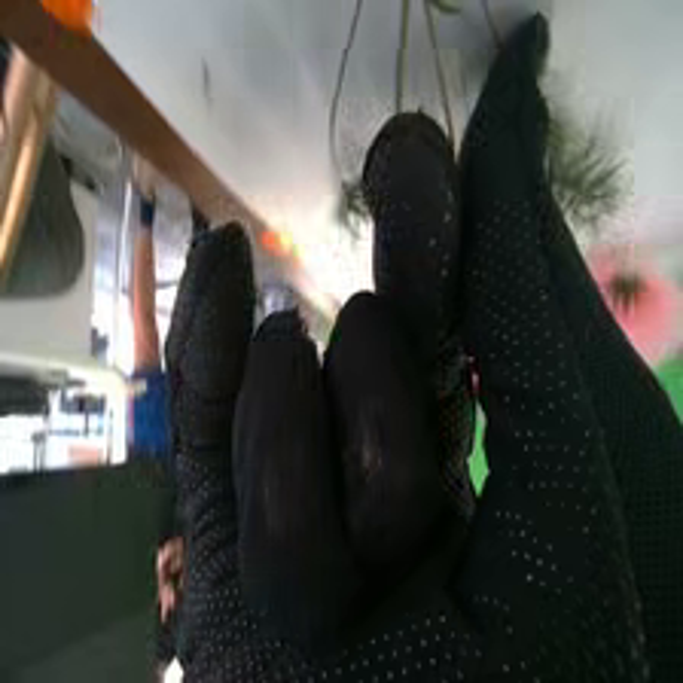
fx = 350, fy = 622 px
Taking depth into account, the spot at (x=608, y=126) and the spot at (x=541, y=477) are 4 inches apart.
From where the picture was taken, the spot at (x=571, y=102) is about 4 inches away.
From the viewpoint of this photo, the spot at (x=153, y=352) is 66 inches away.
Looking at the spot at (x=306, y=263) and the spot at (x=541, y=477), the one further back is the spot at (x=306, y=263).
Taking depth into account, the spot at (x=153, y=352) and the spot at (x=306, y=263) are 69 inches apart.
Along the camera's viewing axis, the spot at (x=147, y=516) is 25 inches out.
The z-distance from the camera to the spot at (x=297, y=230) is 7 inches.
